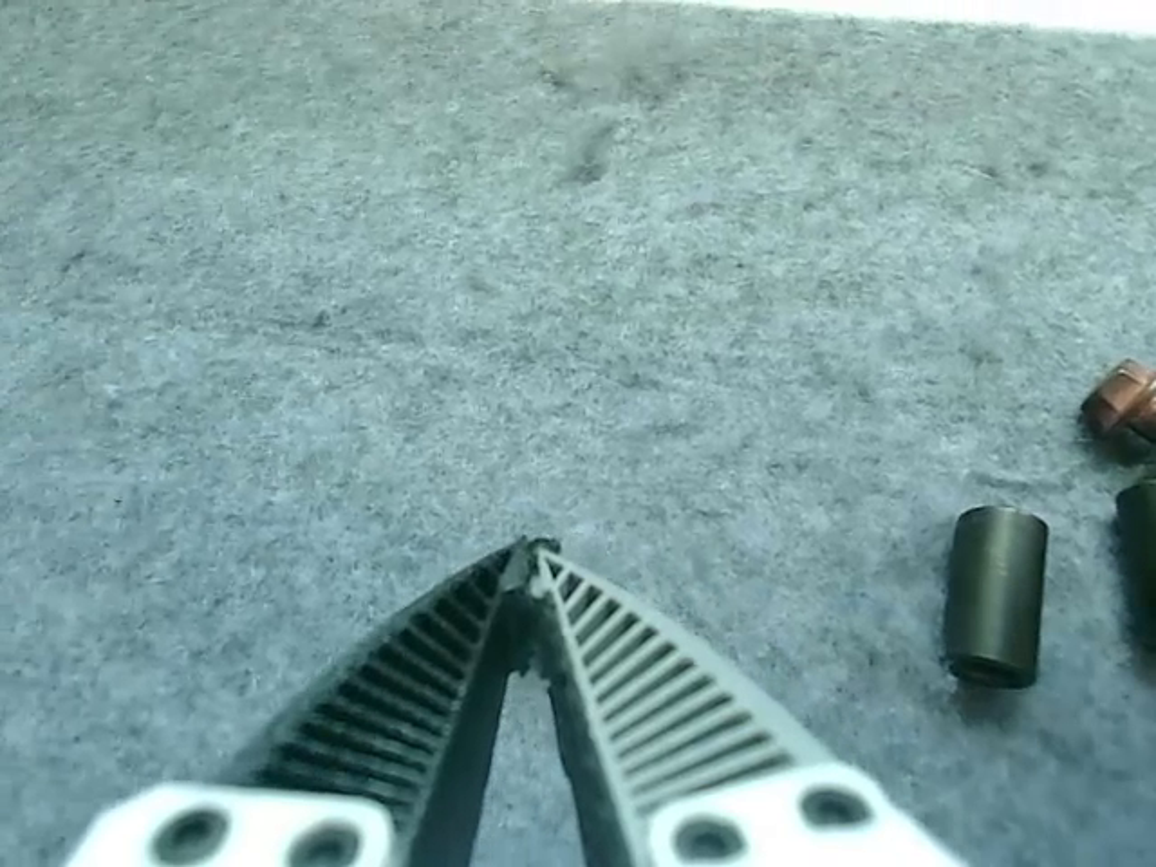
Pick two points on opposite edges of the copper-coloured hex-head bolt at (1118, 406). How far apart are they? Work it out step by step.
Actual size ≈ 1.5 cm
Edges: (1118, 365), (1118, 430)
Size in pixels = 430 - 365 = 65 px
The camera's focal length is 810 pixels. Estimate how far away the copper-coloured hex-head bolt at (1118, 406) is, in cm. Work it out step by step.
Depth = focal length × actual size / size in pixels = 810 × 1.5 / 65 = 18.7 cm
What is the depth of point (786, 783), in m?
0.08
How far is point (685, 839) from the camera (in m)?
0.07
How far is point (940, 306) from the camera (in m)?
0.22
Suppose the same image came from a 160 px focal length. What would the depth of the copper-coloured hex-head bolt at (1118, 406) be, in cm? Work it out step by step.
Depth = focal length × actual size / size in pixels = 160 × 1.5 / 65 = 3.7 cm
